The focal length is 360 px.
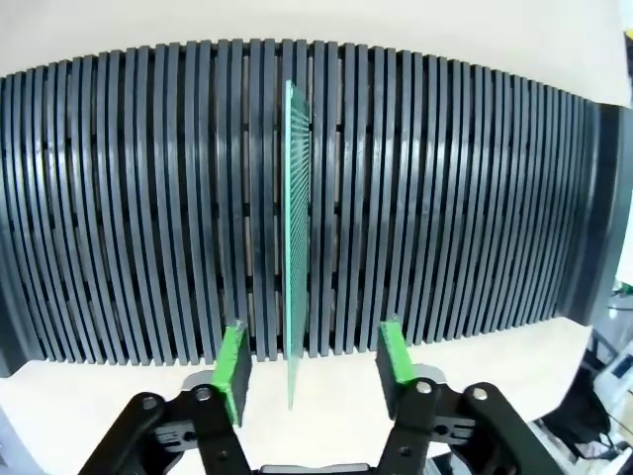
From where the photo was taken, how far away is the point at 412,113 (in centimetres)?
18.1

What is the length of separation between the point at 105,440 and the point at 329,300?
0.470 ft

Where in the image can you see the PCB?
(295, 218)

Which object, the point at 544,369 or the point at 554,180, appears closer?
the point at 554,180

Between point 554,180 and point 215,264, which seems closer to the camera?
point 215,264

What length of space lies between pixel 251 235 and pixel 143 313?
78 millimetres

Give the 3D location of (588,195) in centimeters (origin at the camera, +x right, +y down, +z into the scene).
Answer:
(20.9, -3.6, 21.7)

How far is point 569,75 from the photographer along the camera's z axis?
8.47 inches

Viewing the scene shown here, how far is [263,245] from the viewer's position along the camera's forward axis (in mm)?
188

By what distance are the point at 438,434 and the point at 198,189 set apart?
15.2cm

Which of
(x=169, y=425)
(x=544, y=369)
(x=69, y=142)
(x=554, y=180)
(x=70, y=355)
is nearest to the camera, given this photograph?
(x=169, y=425)

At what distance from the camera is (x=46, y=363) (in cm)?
19.3

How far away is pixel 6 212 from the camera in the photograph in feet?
0.481

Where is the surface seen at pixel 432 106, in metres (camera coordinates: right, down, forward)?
(0.064, -0.075, 0.181)

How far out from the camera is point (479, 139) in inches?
7.50

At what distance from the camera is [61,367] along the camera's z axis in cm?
19.4

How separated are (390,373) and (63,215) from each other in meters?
0.177

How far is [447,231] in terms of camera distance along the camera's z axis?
20.4cm
